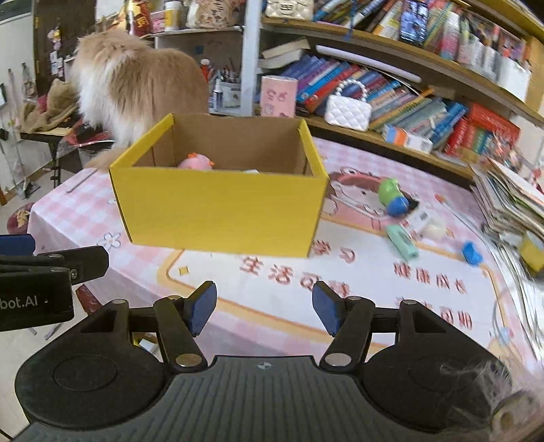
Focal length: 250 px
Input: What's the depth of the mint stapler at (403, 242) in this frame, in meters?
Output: I'd estimate 0.34 m.
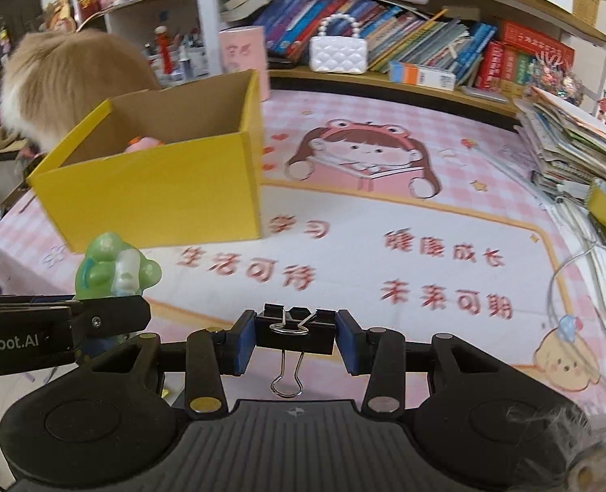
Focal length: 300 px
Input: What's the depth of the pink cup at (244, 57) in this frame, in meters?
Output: I'd estimate 0.50 m.
